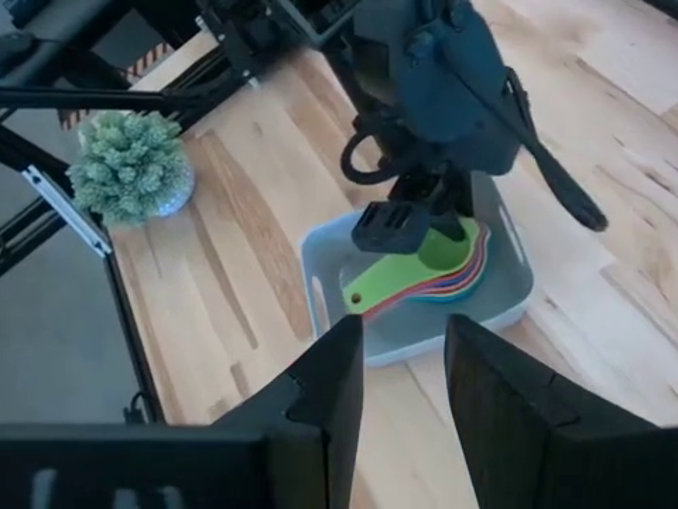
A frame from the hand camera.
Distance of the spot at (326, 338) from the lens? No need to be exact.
approximately 91 millimeters
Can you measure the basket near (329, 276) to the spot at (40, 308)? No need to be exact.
approximately 2233 millimeters
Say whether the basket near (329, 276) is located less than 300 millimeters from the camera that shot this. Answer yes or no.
no
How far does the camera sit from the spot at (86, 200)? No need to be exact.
approximately 562 millimeters
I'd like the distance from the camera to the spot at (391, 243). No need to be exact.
approximately 329 millimeters
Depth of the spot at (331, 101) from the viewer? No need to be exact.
approximately 628 millimeters
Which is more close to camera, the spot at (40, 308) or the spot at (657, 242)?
the spot at (657, 242)
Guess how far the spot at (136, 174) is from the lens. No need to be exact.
approximately 563 millimeters
